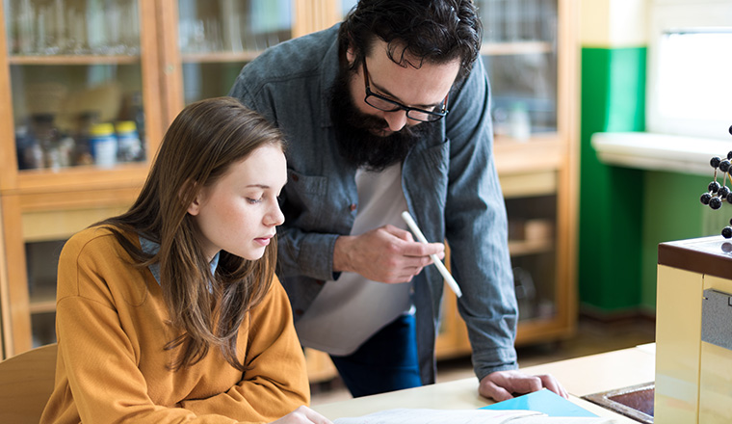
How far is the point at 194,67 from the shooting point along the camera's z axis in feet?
9.32

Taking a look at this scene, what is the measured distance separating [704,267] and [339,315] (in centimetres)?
86

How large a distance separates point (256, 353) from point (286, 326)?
64mm

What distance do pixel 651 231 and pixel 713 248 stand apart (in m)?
2.75

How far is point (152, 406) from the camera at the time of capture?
1.04 m

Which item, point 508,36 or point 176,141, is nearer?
point 176,141

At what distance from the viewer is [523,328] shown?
137 inches

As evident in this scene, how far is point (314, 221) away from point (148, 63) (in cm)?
145

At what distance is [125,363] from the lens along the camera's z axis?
40.9 inches

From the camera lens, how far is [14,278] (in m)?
2.62

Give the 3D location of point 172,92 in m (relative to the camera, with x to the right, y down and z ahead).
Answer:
(-0.68, -0.42, 2.76)

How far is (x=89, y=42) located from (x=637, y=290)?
265cm

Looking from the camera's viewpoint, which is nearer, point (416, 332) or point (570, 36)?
point (416, 332)

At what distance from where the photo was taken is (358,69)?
4.50 feet

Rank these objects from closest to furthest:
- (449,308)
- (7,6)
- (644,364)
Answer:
(644,364) → (7,6) → (449,308)

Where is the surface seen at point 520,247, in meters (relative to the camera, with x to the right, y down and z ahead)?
(0.69, 0.16, 3.48)

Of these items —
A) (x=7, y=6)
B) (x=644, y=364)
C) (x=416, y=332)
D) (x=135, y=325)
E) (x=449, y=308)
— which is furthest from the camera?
(x=449, y=308)

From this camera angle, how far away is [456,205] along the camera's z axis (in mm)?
1562

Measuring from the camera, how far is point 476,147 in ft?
5.05

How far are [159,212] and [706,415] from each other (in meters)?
0.81

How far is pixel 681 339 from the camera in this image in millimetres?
1084

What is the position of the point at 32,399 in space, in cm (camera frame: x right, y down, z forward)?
(-53, 30, 124)

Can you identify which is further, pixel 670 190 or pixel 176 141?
pixel 670 190
